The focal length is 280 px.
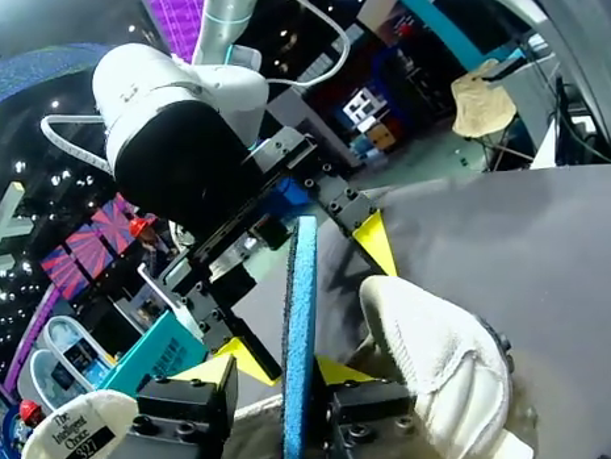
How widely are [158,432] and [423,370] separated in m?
0.09

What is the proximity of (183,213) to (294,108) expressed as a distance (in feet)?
18.57

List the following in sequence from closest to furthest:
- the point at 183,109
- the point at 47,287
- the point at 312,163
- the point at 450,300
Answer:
the point at 183,109 → the point at 312,163 → the point at 450,300 → the point at 47,287

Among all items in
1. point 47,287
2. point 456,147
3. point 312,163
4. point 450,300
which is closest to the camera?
point 312,163

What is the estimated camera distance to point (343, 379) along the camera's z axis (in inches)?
3.35

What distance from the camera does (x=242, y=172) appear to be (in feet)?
0.54

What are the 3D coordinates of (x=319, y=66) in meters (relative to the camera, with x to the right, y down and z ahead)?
(0.327, -3.183, 4.758)

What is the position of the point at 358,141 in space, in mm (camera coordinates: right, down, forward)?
(1033, -1724, 5189)

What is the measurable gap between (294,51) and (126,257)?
5.58 m

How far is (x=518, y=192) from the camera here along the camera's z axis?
0.25 metres

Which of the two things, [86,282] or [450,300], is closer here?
[450,300]

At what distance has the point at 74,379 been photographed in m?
3.44

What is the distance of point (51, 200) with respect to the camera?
3.89 meters

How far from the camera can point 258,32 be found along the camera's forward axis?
4.50 metres

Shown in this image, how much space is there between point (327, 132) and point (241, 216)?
17.991 feet

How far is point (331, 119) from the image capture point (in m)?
5.24

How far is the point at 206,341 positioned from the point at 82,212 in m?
6.44

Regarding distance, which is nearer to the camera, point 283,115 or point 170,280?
point 170,280

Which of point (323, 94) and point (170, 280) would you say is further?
point (323, 94)

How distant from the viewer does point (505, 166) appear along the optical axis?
1634mm

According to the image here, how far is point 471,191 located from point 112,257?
6392mm

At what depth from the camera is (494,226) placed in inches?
9.56

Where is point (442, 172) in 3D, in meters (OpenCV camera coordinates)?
(1.353, -0.579, 2.488)
